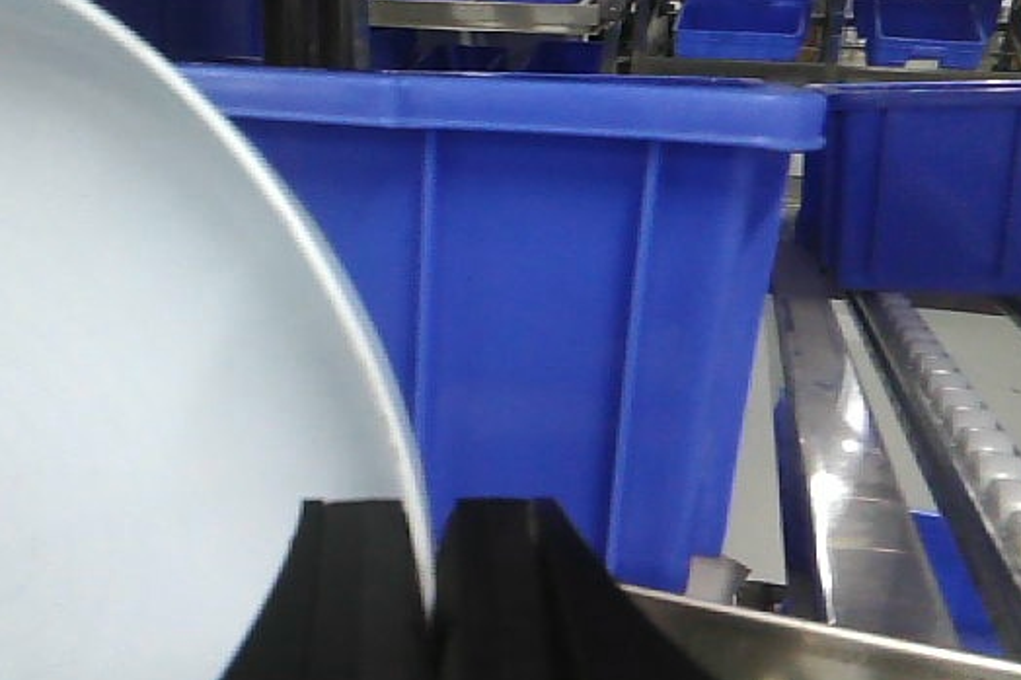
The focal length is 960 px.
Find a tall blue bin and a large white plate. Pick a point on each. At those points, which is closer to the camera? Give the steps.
Tall blue bin: at (924, 188), depth ≈ 80.7 cm
Large white plate: at (90, 359), depth ≈ 18.2 cm
Compare the depths: 18.2 < 80.7
Answer: large white plate
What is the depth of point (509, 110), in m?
0.281
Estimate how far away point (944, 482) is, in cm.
51.2
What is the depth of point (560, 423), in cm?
32.4
